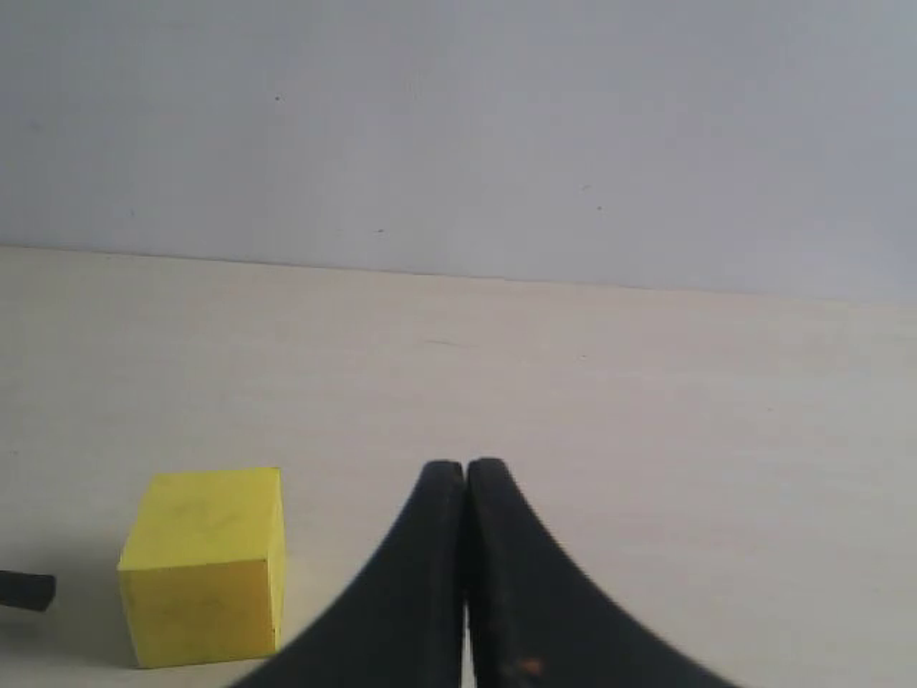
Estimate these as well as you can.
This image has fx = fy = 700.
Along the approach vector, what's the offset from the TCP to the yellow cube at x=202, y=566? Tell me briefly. Around 13cm to go.
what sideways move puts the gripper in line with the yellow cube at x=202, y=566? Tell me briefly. From here, 10cm to the left.
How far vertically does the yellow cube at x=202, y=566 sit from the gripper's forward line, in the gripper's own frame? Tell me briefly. Offset is 12cm down.
